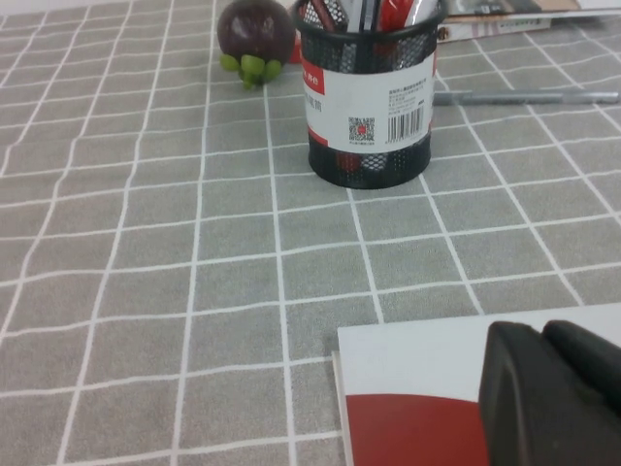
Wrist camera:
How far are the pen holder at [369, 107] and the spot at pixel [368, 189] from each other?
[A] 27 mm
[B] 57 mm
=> B
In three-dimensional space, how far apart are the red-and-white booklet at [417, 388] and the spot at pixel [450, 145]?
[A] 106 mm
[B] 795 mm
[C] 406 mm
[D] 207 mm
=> D
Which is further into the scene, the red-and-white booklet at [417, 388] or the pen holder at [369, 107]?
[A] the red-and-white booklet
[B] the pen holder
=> B
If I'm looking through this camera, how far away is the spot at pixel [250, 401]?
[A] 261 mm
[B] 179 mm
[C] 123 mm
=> A
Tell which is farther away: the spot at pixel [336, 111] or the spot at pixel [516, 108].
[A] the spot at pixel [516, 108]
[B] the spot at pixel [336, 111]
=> A
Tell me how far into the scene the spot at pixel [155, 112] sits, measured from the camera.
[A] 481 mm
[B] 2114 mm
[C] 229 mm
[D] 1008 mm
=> A
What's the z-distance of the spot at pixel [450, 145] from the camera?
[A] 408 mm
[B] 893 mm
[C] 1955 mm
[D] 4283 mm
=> A
